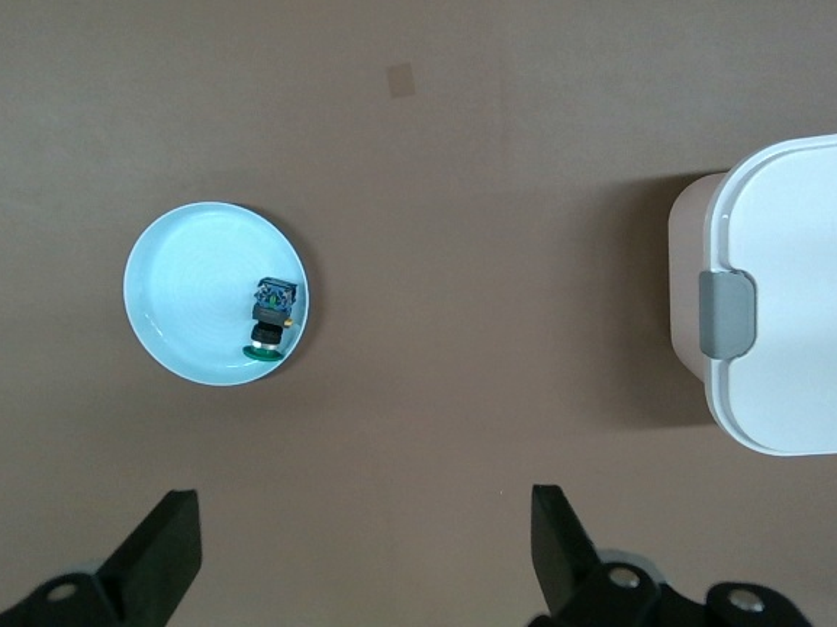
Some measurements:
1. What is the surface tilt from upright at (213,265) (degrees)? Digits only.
89
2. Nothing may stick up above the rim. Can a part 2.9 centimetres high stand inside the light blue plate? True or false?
false
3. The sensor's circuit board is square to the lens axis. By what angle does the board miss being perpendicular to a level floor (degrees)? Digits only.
77
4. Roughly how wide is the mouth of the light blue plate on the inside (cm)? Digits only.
17.4
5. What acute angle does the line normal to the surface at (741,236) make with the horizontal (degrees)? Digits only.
87
